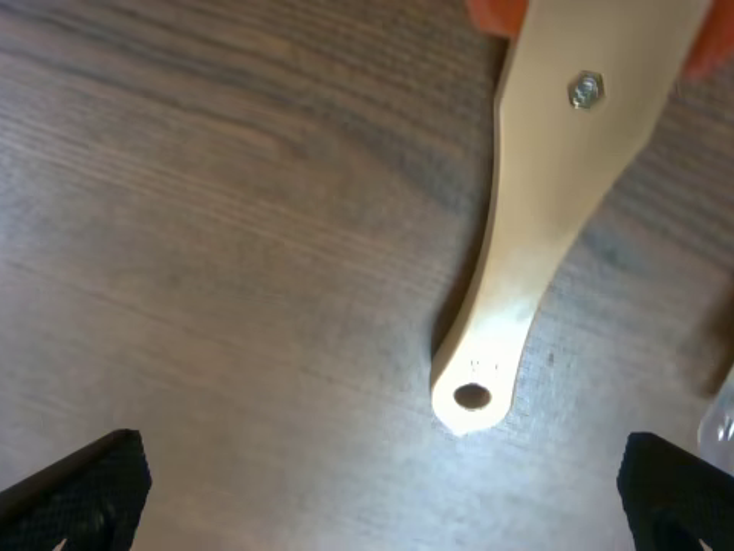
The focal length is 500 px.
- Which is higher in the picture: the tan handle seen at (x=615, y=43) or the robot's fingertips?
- The tan handle seen at (x=615, y=43) is higher in the picture.
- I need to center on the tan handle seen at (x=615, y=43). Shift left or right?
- Right, as far as I can tell.
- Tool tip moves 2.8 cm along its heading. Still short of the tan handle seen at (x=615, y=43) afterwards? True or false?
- true
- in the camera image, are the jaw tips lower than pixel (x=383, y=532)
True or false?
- False.
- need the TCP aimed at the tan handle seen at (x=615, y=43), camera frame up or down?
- Camera frame says up.
